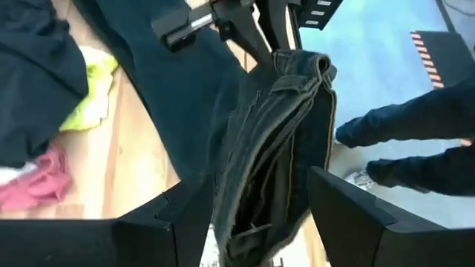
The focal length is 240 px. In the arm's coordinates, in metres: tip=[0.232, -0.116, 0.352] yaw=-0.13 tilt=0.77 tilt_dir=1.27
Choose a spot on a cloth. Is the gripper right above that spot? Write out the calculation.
Cloth: at (43, 81)
Spot straight below the gripper: (214, 224)
Gap right in the image ≈ -0.289 m
Gap up in the image ≈ 0.208 m
Image right, in the arm's axes = (cos(yaw), sin(yaw)) = (cos(-0.13), sin(-0.13)) = (0.992, -0.130)
Image up, in the arm's axes = (-sin(yaw), cos(yaw)) = (0.130, 0.992)
Move = gap right * image right + gap up * image up = -0.289 * (0.992, -0.130) + 0.208 * (0.130, 0.992) = (-0.260, 0.244) m
Target = tip + move = (0.232, -0.116) + (-0.260, 0.244) = (-0.028, 0.128) m
Length of the move = sqrt((-0.260)^2 + 0.244^2) = 0.357 m
Lined up (within 0.02 m)? 0.357 >= 0.02, so no
